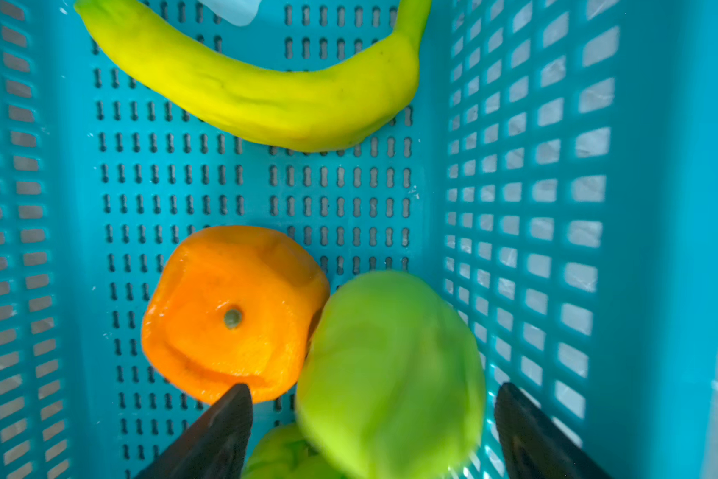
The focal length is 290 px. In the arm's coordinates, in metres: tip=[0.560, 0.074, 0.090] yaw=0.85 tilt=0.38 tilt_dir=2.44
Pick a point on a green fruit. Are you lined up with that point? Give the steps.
Green fruit: at (392, 376)
Where the gripper would land: (369, 398)
Gap right in the picture ≈ 0.008 m
Gap up in the picture ≈ 0.008 m
Picture right, in the arm's axes = (cos(yaw), sin(yaw)) = (cos(0.85), sin(0.85)) = (0.660, 0.751)
Picture up, in the arm's axes = (-sin(yaw), cos(yaw)) = (-0.751, 0.660)
Move = gap right × picture right + gap up × picture up = 0.008 × (0.660, 0.751) + 0.008 × (-0.751, 0.660) = (-0.001, 0.011) m
Goal = tip + move = (0.560, 0.074) + (-0.001, 0.011) = (0.559, 0.085) m
Distance to move = √((-0.001)² + 0.011²) = 0.011 m
Lined up (within 0.02 m)? 0.011 < 0.02, so yes
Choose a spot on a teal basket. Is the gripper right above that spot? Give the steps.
Teal basket: at (544, 188)
Where the gripper would land: (369, 398)
Gap right in the picture ≈ 0.052 m
Gap up in the picture ≈ 0.064 m
Picture right, in the arm's axes = (cos(yaw), sin(yaw)) = (cos(0.85), sin(0.85)) = (0.660, 0.751)
Picture up, in the arm's axes = (-sin(yaw), cos(yaw)) = (-0.751, 0.660)
Move = gap right × picture right + gap up × picture up = 0.052 × (0.660, 0.751) + 0.064 × (-0.751, 0.660) = (-0.014, 0.081) m
Goal = tip + move = (0.560, 0.074) + (-0.014, 0.081) = (0.546, 0.155) m
Distance to move = √((-0.014)² + 0.081²) = 0.082 m
Lined up (within 0.02 m)? 0.082 ≥ 0.02, so no
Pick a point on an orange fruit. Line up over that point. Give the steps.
Orange fruit: at (239, 298)
Where the gripper would land: (369, 398)
Gap right in the picture ≈ -0.051 m
Gap up in the picture ≈ 0.026 m
Picture right, in the arm's axes = (cos(yaw), sin(yaw)) = (cos(0.85), sin(0.85)) = (0.660, 0.751)
Picture up, in the arm's axes = (-sin(yaw), cos(yaw)) = (-0.751, 0.660)
Move = gap right × picture right + gap up × picture up = -0.051 × (0.660, 0.751) + 0.026 × (-0.751, 0.660) = (-0.053, -0.021) m
Goal = tip + move = (0.560, 0.074) + (-0.053, -0.021) = (0.507, 0.053) m
Distance to move = √((-0.053)² + (-0.021)²) = 0.057 m
Lined up before moving (within 0.02 m)? 0.057 ≥ 0.02, so no
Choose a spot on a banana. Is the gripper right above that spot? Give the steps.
Banana: at (301, 110)
Where the gripper would land: (369, 398)
Gap right in the picture ≈ -0.029 m
Gap up in the picture ≈ 0.096 m
Picture right, in the arm's axes = (cos(yaw), sin(yaw)) = (cos(0.85), sin(0.85)) = (0.660, 0.751)
Picture up, in the arm's axes = (-sin(yaw), cos(yaw)) = (-0.751, 0.660)
Move = gap right × picture right + gap up × picture up = -0.029 × (0.660, 0.751) + 0.096 × (-0.751, 0.660) = (-0.091, 0.042) m
Goal = tip + move = (0.560, 0.074) + (-0.091, 0.042) = (0.469, 0.116) m
Distance to move = √((-0.091)² + 0.042²) = 0.100 m
Lined up (within 0.02 m)? 0.100 ≥ 0.02, so no
